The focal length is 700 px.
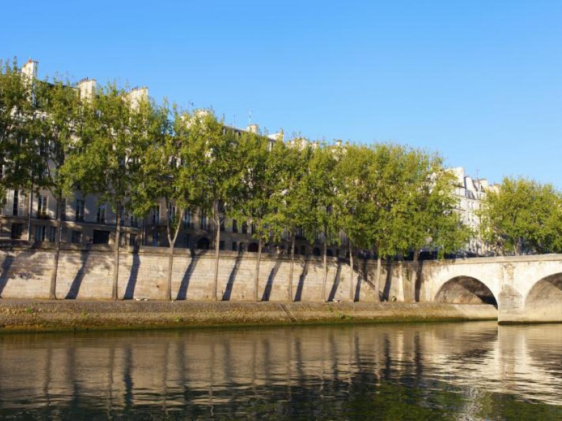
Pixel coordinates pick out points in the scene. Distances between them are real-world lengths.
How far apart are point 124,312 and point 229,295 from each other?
2224 centimetres

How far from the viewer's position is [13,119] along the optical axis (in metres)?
54.0

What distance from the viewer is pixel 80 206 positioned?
2860 inches

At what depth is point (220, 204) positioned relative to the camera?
7360 centimetres

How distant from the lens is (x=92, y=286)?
207ft

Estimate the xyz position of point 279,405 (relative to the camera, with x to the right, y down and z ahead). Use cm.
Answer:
(-3, 611, 2195)

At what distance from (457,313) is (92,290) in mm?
40360

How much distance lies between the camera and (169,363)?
31.5 meters

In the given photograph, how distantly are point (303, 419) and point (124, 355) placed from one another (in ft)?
53.8

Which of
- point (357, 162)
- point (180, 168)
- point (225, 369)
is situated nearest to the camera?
point (225, 369)

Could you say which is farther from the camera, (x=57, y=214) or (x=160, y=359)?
(x=57, y=214)

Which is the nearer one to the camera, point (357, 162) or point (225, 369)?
point (225, 369)

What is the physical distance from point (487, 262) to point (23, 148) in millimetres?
51472

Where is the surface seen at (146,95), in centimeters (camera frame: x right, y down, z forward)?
(-1448, -1239, 7512)

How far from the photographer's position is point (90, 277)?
207 ft

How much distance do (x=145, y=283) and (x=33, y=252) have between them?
11154 mm

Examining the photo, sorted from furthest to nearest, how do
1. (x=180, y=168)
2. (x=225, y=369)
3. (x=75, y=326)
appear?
(x=180, y=168)
(x=75, y=326)
(x=225, y=369)

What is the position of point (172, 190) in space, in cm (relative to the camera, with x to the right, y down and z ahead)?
(-954, -173, 6139)

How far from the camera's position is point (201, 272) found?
231 feet

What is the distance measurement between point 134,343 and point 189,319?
1437 centimetres

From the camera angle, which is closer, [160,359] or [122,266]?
[160,359]

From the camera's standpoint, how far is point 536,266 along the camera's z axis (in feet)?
243

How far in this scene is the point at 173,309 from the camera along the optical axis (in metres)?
54.1
